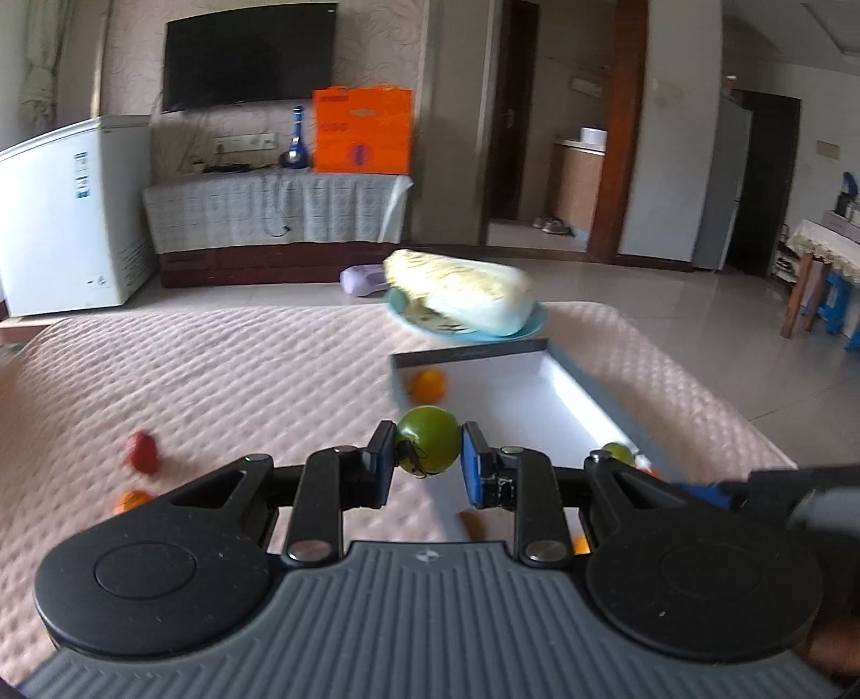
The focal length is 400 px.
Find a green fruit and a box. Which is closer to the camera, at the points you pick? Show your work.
Green fruit: at (428, 430), depth ≈ 14.5 cm
Box: at (365, 125), depth ≈ 148.6 cm
Compare the depths: 14.5 < 148.6
Closer to the camera: green fruit
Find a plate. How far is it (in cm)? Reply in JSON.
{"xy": [395, 297], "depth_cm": 51.8}
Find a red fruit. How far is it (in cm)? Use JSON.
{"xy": [141, 450], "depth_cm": 24.7}
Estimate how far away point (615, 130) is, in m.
2.206
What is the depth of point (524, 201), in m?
3.441
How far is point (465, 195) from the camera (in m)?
2.120
